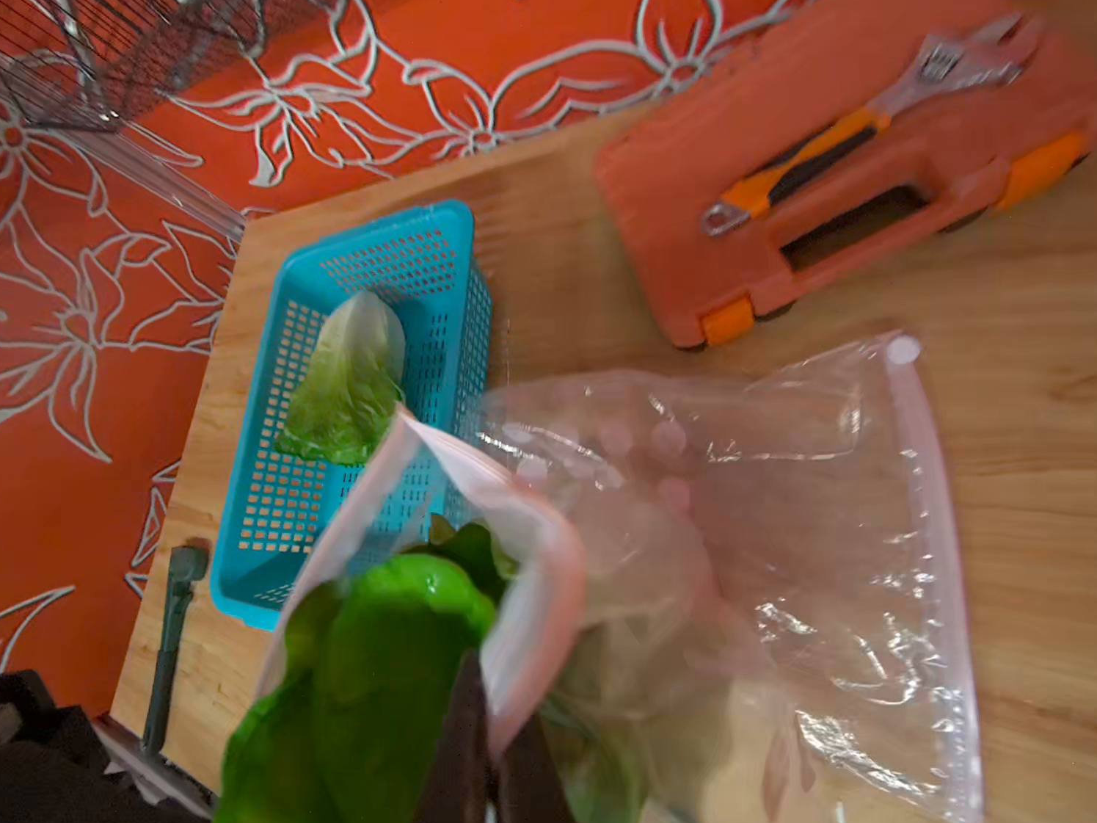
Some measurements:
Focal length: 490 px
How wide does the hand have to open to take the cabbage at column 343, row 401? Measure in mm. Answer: Around 100 millimetres, I'd say.
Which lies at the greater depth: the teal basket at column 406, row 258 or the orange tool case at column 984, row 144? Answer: Farther: the teal basket
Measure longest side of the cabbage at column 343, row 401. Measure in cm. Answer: It measures roughly 17 centimetres.
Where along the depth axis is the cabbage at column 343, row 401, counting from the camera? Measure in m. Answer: It's 0.47 metres away.
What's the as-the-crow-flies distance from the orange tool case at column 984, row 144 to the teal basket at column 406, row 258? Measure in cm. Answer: 44 centimetres
